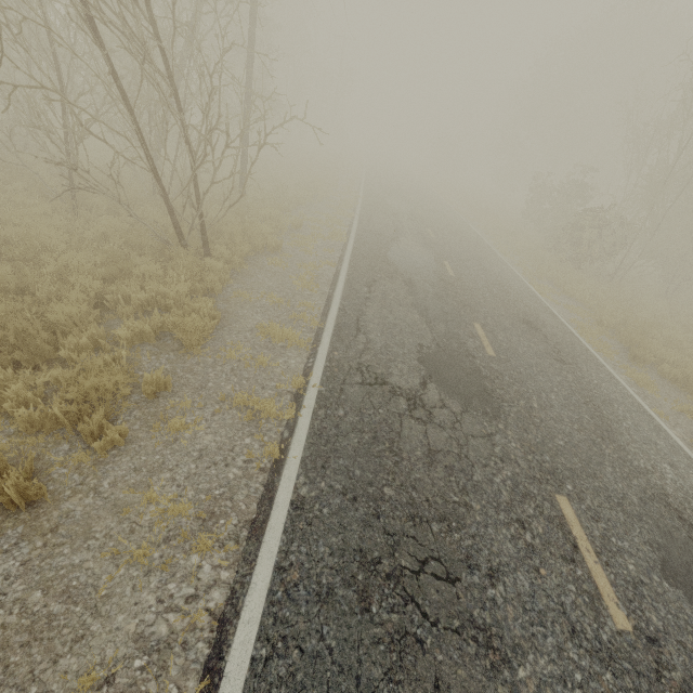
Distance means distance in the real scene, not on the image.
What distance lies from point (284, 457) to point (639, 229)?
1941 centimetres

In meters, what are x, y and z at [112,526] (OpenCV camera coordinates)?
(-2.29, 1.76, 3.38)

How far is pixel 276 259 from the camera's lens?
9.84 meters

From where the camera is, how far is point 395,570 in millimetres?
3459

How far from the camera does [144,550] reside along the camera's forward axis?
10.4ft

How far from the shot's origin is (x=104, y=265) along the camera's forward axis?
7.05 meters

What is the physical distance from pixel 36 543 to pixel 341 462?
304 cm

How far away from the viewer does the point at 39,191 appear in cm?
904

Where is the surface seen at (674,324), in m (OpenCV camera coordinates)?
(12.91, -0.87, 13.66)

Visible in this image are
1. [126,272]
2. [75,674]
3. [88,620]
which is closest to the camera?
[75,674]

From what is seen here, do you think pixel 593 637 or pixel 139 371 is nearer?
pixel 593 637

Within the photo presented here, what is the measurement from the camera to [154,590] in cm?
305

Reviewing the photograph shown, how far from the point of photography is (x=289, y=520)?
368 centimetres

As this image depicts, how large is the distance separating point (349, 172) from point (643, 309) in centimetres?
2392

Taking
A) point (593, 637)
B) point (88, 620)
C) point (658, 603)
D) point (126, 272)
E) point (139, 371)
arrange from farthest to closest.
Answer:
point (126, 272) > point (139, 371) > point (658, 603) > point (593, 637) > point (88, 620)

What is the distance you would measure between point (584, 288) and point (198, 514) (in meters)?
16.3

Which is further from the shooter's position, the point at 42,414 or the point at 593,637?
the point at 42,414

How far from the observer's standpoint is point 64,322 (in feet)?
17.1

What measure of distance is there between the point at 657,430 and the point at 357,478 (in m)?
6.69

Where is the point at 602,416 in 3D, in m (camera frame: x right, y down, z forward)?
(5.00, 1.36, 6.77)

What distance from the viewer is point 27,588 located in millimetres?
2859

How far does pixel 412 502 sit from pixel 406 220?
53.3 ft

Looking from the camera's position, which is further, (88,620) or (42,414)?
(42,414)
